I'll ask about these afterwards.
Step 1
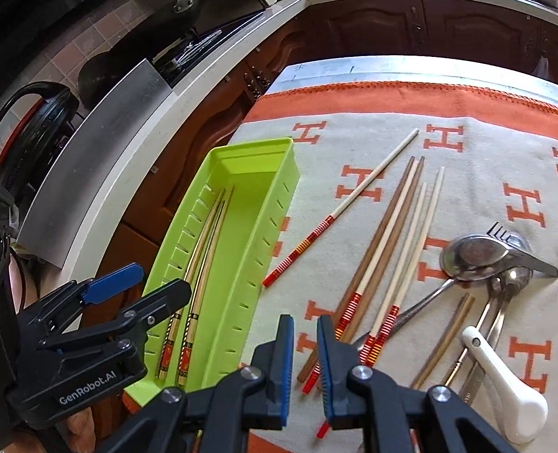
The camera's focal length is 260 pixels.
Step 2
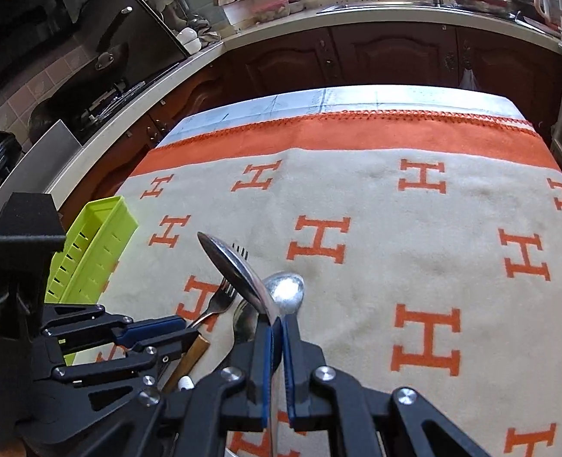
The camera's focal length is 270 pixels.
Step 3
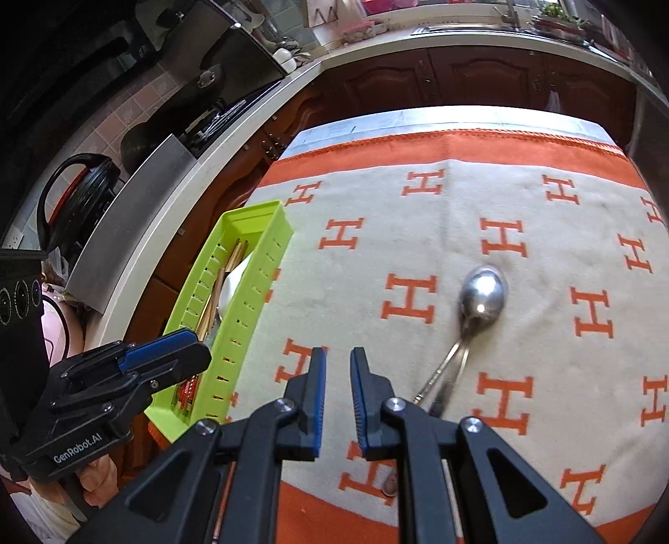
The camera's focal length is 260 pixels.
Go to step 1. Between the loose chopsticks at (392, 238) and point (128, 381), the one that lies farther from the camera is the loose chopsticks at (392, 238).
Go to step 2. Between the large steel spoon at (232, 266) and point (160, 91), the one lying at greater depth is point (160, 91).
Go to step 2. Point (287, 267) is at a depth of 20.3cm.
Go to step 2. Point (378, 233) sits 19.6cm from the camera.
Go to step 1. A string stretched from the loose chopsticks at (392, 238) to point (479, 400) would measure 15.4cm.
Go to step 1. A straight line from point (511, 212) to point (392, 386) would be 21.8cm long.
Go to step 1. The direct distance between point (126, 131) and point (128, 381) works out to 38.4cm.
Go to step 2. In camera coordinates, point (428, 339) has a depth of 13.5cm.
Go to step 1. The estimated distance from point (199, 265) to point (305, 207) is 13.5cm.
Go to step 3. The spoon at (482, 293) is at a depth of 17.9cm.
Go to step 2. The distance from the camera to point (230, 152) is 34.7cm.
